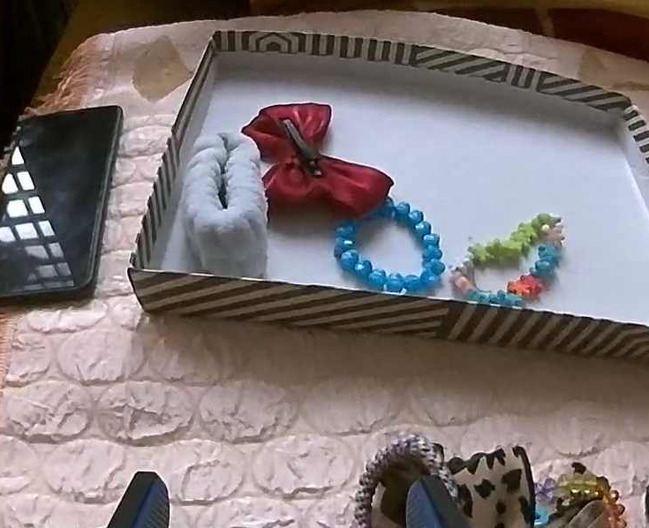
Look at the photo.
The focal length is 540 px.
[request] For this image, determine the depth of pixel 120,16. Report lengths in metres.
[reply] Roughly 0.466 metres from the viewpoint.
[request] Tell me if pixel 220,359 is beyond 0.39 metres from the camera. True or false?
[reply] False
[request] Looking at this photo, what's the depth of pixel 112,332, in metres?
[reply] Maybe 0.245 metres.
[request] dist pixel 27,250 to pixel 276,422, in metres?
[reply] ~0.167 metres
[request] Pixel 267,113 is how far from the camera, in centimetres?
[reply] 33.0 centimetres from the camera.
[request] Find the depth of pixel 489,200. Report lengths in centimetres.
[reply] About 32.5 centimetres.
